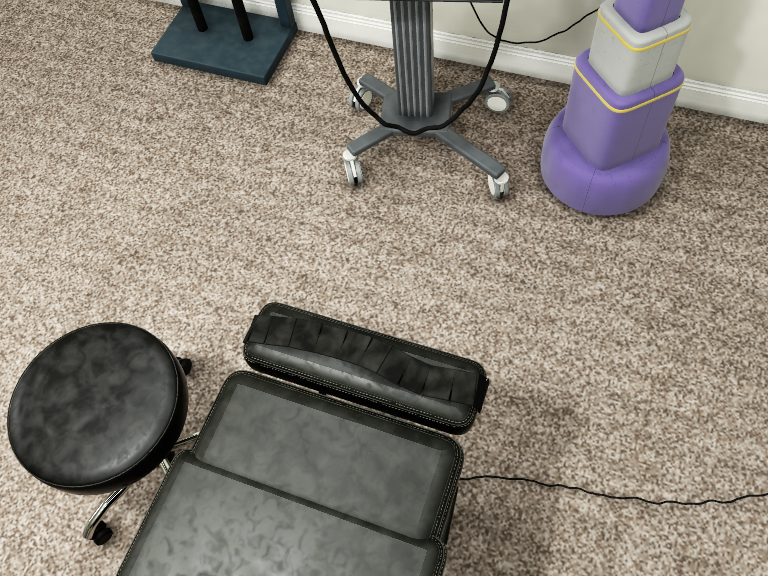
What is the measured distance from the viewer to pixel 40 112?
3.00 metres

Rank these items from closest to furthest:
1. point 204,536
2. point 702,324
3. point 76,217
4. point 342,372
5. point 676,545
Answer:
point 204,536
point 342,372
point 676,545
point 702,324
point 76,217

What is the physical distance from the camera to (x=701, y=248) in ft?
8.05

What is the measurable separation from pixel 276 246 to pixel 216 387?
0.56m

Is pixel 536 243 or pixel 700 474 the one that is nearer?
pixel 700 474

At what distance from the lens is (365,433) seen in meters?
1.55

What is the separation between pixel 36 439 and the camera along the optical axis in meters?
1.71

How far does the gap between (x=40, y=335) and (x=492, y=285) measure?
1.57 m

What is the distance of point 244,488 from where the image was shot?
1.51 metres

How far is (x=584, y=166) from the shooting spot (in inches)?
94.95

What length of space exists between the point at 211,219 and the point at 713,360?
5.891ft

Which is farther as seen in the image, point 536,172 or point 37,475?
point 536,172

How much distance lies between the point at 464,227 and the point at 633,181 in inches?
23.15

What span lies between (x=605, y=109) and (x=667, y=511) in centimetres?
119.9

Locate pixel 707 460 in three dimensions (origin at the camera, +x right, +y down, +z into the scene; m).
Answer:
(0.954, 0.509, 2.115)

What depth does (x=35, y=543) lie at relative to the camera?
2.15 metres

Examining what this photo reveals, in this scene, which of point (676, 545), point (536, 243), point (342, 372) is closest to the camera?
point (342, 372)

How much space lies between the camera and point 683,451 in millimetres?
2133

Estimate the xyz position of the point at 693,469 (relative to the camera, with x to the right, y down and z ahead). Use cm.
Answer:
(90.9, 53.3, 210.5)

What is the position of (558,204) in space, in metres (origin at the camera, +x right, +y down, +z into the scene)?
(0.629, -0.301, 2.585)

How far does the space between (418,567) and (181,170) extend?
6.276ft

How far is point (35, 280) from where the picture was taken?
259.8 cm

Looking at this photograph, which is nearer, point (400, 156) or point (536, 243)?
point (536, 243)
